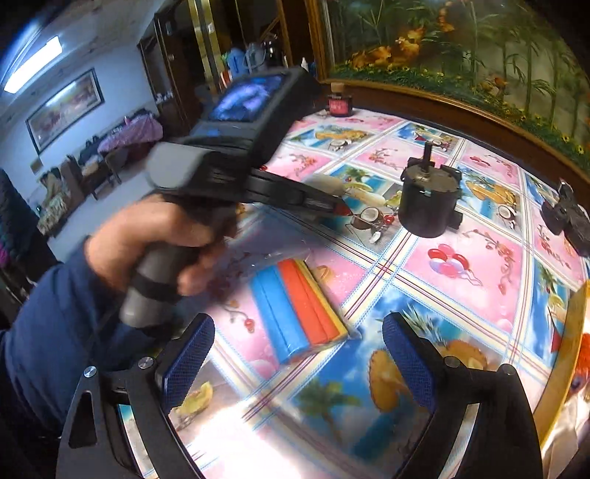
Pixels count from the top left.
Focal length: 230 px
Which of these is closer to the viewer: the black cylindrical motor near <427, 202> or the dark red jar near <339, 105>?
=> The black cylindrical motor.
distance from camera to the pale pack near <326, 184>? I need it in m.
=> 0.286 m.
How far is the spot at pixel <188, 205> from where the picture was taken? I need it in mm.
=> 119 mm.
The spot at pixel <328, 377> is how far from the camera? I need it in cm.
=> 13.9 cm.
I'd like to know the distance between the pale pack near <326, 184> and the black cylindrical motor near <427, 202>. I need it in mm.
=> 144 mm.
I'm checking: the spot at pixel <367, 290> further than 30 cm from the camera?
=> Nope.
